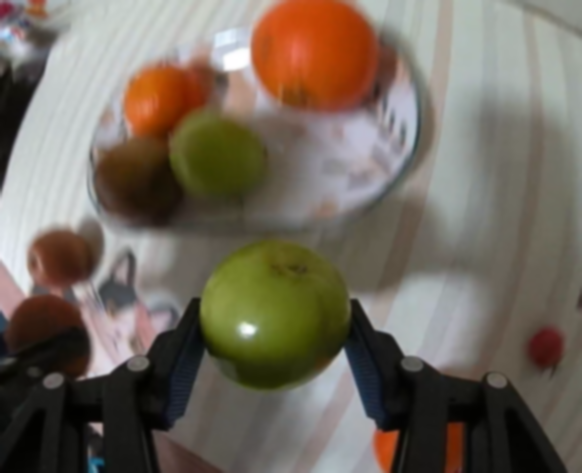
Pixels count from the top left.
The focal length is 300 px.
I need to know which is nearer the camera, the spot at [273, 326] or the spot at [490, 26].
spot at [273, 326]
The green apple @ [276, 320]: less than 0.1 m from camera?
Yes.
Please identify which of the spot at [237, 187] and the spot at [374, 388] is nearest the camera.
spot at [374, 388]
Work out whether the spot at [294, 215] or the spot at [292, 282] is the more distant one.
spot at [294, 215]
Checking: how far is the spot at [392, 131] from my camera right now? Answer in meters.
0.169
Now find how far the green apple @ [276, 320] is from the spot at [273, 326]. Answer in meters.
0.002
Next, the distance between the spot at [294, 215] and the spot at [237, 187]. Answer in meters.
0.038
